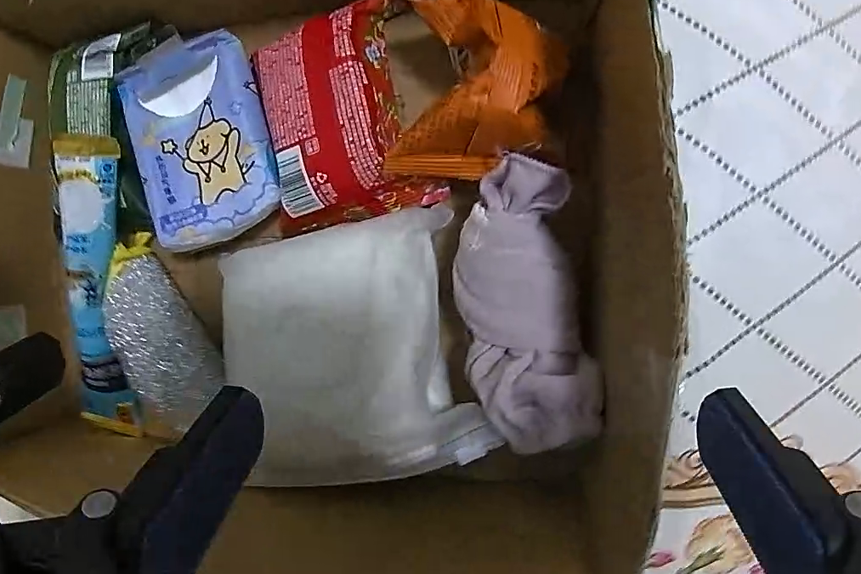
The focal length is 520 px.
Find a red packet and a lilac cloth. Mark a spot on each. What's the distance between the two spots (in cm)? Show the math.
Red packet: at (330, 107), depth ≈ 20.7 cm
Lilac cloth: at (525, 309), depth ≈ 19.6 cm
Offset across the image ≈ 11.4 cm
Depth offset = 20.7 − 19.6 = 1.1 cm
Distance = √(offset across the image² + depth offset²) = √(11.4² + 1.1²) = 11.5 cm
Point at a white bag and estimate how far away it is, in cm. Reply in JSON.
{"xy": [330, 335], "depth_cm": 18.9}
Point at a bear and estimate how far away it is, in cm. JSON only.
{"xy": [201, 139], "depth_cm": 22.2}
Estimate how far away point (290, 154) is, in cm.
21.3
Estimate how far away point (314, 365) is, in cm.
18.8
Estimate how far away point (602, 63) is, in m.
0.184
